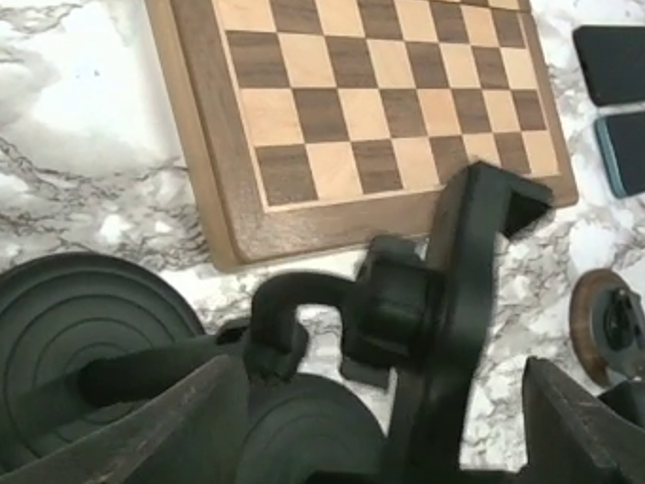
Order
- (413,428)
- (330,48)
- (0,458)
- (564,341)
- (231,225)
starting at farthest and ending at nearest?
(564,341) → (330,48) → (231,225) → (0,458) → (413,428)

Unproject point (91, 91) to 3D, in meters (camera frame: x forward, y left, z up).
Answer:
(0.357, 0.104, 0.068)

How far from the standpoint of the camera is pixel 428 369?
0.147 meters

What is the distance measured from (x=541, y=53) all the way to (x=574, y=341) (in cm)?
21.2

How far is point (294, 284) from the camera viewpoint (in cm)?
16.7

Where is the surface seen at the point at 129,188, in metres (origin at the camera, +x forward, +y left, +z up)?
(0.356, 0.087, 0.024)

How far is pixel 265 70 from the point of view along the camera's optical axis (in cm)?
38.5

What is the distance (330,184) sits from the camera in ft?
1.293

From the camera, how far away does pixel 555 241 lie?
1.770ft

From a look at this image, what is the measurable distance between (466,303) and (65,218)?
0.769ft

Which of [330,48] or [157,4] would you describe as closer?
[157,4]

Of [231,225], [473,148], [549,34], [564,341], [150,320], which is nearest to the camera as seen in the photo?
[150,320]

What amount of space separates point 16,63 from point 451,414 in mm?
273

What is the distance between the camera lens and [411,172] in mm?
431

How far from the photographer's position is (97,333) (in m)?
0.317

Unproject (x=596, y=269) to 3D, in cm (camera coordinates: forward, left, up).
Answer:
(55.9, -21.5, -2.1)

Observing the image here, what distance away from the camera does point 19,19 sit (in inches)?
13.59

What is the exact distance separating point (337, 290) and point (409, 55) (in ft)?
1.044

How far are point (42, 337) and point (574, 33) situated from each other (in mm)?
497

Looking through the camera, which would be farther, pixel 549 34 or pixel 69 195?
pixel 549 34

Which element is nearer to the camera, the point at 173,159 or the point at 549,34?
the point at 173,159

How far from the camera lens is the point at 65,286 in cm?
31.5

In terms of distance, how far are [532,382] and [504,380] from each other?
35.7 cm
